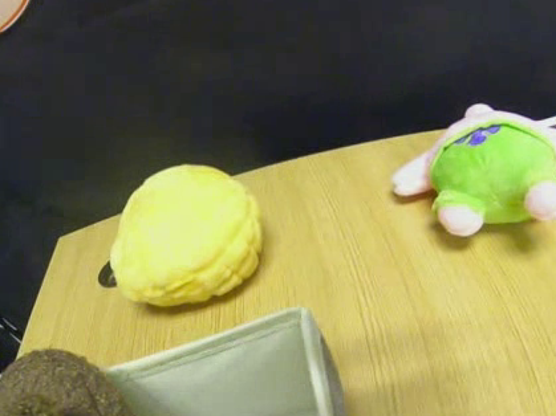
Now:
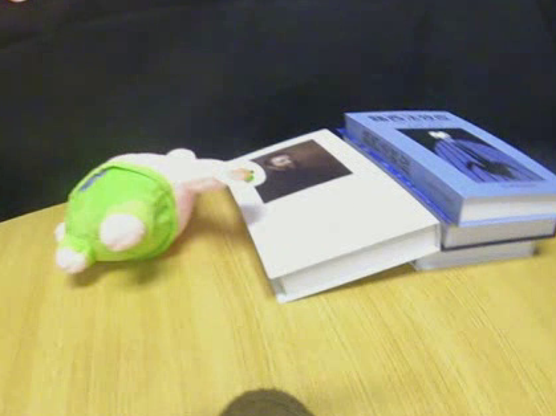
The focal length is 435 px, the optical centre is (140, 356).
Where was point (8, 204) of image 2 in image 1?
[262, 148]
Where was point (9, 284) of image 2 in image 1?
[346, 245]
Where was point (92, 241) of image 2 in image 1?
[489, 203]
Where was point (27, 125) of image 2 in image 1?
[285, 57]
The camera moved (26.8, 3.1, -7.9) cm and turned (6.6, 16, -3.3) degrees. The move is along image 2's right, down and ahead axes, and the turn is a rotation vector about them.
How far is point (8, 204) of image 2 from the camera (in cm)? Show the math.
Match in image 1: (262, 148)
Lens distortion: too large to triangulate
Depth by eye ≈ 70.8 cm
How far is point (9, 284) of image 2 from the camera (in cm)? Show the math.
Match in image 1: (346, 245)
Lens distortion: too large to triangulate
Depth by eye ≈ 53.3 cm
